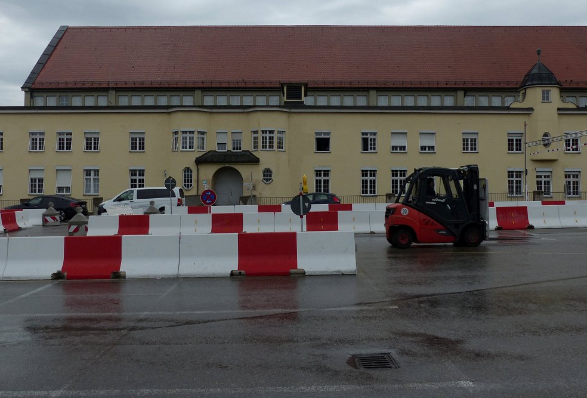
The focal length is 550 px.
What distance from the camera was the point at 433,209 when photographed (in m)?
15.9

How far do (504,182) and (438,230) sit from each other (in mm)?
27775

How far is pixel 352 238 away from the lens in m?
11.7

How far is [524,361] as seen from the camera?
18.5ft

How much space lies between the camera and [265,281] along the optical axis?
35.2 ft

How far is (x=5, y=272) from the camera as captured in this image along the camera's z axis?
11.2 m

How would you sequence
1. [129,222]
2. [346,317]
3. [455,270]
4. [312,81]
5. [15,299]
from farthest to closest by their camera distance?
[312,81], [129,222], [455,270], [15,299], [346,317]

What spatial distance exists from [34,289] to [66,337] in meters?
3.96

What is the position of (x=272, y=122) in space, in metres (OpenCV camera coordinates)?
(-1.48, -5.55, 39.89)

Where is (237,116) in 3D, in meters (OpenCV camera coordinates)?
(-4.10, -6.09, 40.63)

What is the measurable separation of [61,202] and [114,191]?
9.13 m

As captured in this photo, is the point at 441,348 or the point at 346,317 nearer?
the point at 441,348

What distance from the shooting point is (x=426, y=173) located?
1573 cm

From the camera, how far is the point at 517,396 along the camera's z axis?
4736 millimetres

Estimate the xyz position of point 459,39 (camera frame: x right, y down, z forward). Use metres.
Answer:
(15.28, -14.71, 50.94)

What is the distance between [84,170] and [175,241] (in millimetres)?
31634

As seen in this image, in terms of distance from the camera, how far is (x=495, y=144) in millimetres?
41265

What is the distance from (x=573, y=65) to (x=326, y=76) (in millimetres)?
21933

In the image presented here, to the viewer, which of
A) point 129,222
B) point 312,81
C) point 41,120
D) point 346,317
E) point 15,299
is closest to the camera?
point 346,317

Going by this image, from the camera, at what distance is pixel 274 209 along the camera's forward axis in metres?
26.8

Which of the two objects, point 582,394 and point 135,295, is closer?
point 582,394

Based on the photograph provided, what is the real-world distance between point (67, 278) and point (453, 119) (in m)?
35.1
